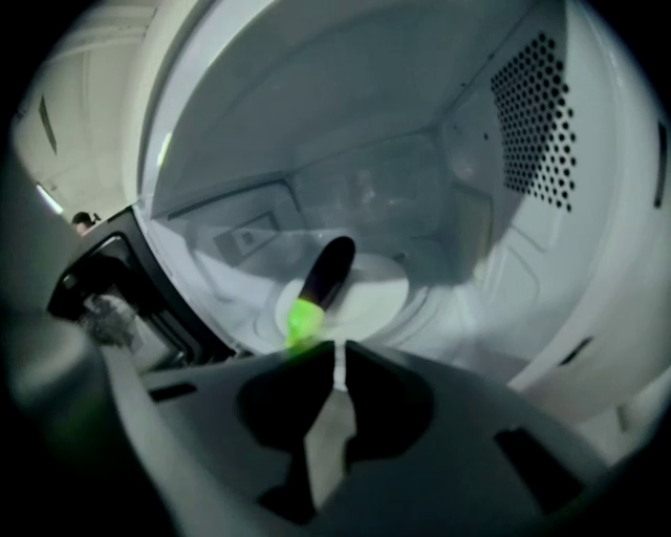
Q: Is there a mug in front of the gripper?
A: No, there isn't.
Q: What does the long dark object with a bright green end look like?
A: An eggplant
Q: Can you tell me which is farther away, the round white turntable located at (371, 299) or the spot at (249, 260)? Tell me briefly.
A: The farther one is the spot at (249, 260).
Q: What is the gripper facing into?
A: It is facing into the open inside of a microwave oven.
